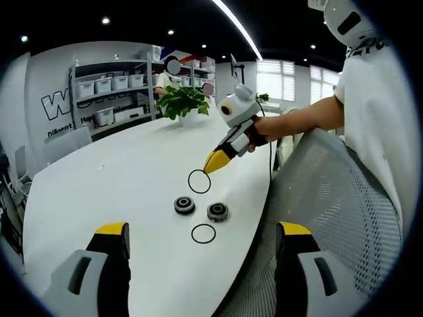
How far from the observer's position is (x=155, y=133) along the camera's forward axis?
2.835 feet

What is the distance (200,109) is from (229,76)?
17.005ft

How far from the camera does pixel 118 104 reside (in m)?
2.193

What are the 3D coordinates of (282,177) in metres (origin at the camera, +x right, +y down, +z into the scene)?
(0.192, 0.042, 0.327)

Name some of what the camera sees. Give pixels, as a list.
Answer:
- loose ring [204,233]
- mesh chair [317,198]
- held ring [200,180]

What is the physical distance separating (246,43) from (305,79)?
2.570 meters

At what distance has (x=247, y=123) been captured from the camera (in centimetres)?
25.3

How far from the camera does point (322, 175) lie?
0.591 feet

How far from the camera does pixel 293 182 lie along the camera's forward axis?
266 millimetres

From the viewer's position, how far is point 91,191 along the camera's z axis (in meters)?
0.324

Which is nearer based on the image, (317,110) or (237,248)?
(237,248)

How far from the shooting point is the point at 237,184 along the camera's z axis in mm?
356

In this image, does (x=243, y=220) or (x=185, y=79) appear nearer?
(x=243, y=220)

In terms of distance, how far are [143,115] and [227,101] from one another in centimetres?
242.8

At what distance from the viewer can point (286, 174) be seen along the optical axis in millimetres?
316

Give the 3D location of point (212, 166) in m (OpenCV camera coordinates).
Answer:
(0.007, 0.010, 0.246)

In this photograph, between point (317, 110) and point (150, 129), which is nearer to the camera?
point (317, 110)

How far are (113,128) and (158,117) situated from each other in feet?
3.115
